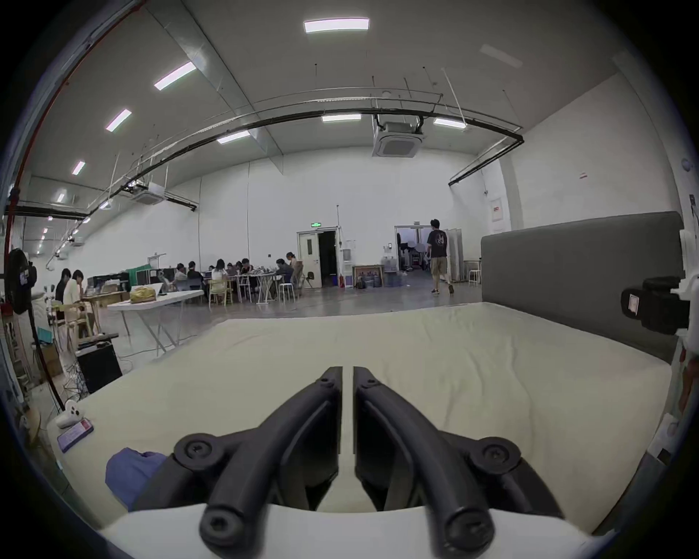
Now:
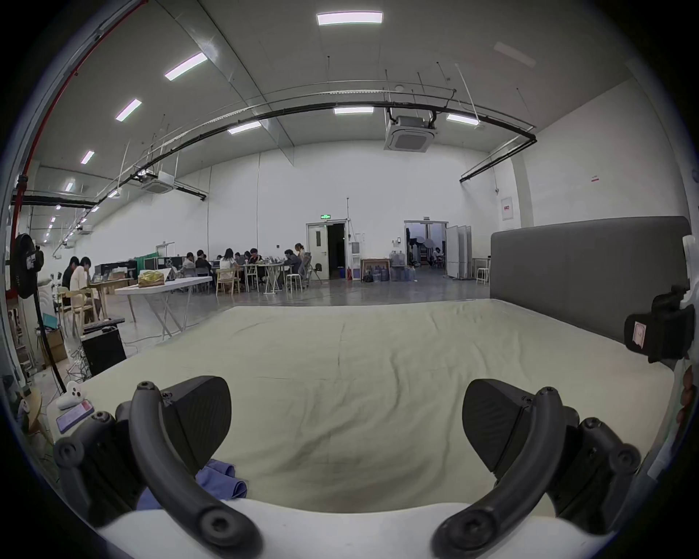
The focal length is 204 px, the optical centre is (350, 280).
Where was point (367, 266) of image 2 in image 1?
[359, 272]
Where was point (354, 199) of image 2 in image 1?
[344, 206]
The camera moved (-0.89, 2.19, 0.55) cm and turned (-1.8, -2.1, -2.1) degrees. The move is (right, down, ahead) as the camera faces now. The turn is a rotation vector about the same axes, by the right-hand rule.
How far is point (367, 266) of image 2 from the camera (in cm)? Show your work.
In image 1: (359, 272)
Lens distortion: small
With the camera's turn undone = (359, 272) rotated by (1.8, 2.1, 2.1) degrees = (367, 266)
Shift in x = 367 - 367 = 0 px, too small to triangulate
Depth by eye ≈ 735.4 cm
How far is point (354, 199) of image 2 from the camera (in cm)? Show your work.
In image 1: (344, 206)
Lens distortion: small
With the camera's turn undone = (344, 206) rotated by (1.8, 2.1, 2.1) degrees = (354, 199)
Shift in x = 354 - 354 = 0 px, too small to triangulate
Depth by eye ≈ 738.5 cm
